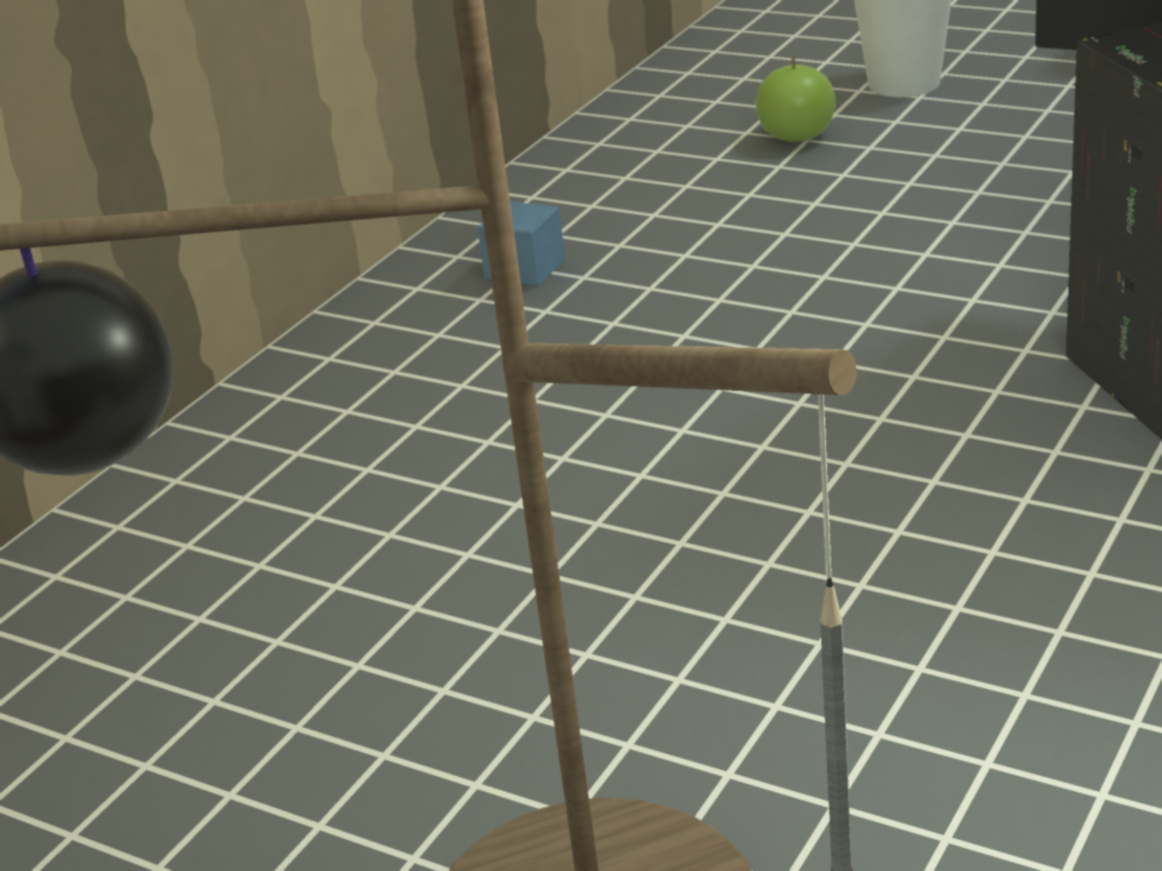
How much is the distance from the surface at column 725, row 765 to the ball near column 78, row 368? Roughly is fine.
0.41 m
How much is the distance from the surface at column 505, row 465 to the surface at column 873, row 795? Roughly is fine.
0.34 m
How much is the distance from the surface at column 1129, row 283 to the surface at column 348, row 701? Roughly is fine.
0.48 m
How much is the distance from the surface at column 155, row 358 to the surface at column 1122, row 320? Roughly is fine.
0.65 m
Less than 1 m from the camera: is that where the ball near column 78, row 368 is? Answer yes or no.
Yes
